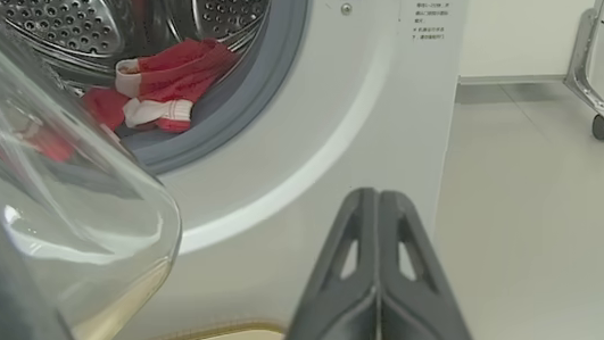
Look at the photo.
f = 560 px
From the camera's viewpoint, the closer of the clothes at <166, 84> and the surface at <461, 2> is the surface at <461, 2>.
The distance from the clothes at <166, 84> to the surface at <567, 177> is 77.1 cm.
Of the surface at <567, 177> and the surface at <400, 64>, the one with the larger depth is the surface at <567, 177>.
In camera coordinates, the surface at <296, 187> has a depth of 49.6 cm.
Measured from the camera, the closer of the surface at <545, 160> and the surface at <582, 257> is the surface at <582, 257>.
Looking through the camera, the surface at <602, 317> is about 70.5 cm away.
